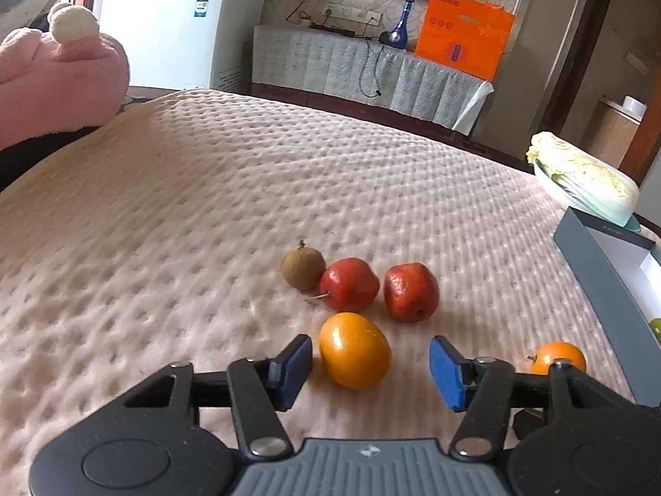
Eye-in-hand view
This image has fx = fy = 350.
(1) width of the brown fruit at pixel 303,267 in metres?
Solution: 0.024 meters
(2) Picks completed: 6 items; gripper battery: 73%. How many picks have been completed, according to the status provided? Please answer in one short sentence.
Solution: According to the status, 6 items have been picked.
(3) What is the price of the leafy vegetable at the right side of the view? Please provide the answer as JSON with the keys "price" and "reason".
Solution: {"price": null, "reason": "The price cannot be determined from the photo."}
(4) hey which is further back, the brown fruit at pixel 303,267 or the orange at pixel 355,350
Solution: The brown fruit is the farther one.
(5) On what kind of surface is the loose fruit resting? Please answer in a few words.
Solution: A pale pink, quilted fabric surface.
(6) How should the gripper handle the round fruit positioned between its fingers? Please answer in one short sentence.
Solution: It should close slowly and grip the fruit gently around its sides to avoid bruising it.
